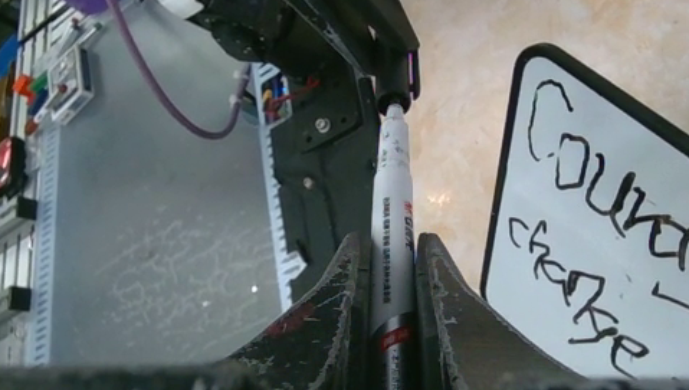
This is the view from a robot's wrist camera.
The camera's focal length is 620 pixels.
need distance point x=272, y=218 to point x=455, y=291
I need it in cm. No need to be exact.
49 cm
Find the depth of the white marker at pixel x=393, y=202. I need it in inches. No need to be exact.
6 in
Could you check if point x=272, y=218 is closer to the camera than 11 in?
Nope
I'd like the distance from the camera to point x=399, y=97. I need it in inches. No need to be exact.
7 in
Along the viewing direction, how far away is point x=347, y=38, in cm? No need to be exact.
19 cm
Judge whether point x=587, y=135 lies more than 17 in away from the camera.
Nope
